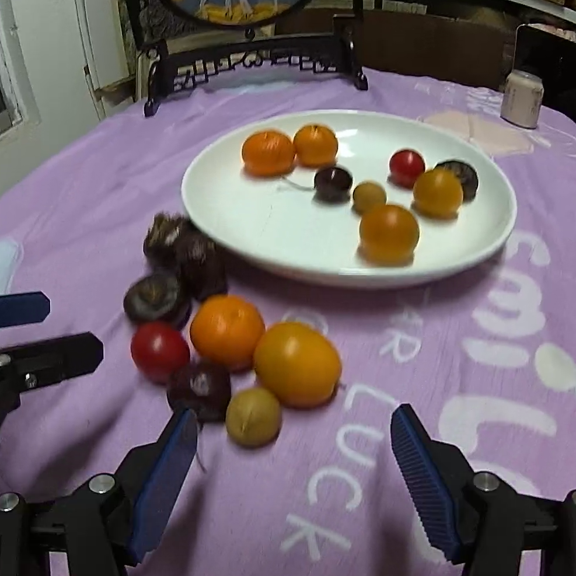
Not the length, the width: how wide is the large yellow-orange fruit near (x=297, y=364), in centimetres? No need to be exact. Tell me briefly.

Something like 4 cm.

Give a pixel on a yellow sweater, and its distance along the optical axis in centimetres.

I don't see any yellow sweater in this image.

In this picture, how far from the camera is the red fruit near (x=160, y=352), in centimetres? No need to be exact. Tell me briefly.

17 cm or so.

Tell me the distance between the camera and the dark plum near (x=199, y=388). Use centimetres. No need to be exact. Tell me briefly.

Approximately 15 cm.

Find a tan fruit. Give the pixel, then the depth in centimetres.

(x=253, y=416), 15 cm

